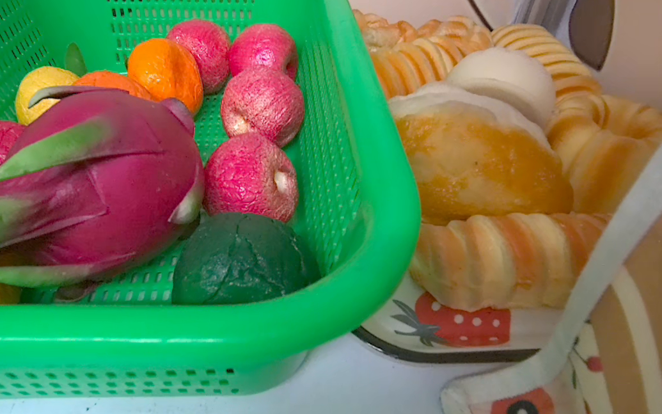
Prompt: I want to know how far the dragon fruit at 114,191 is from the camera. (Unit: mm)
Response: 174 mm

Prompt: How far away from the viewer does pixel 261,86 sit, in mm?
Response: 293 mm

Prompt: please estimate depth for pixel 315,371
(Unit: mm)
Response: 207 mm

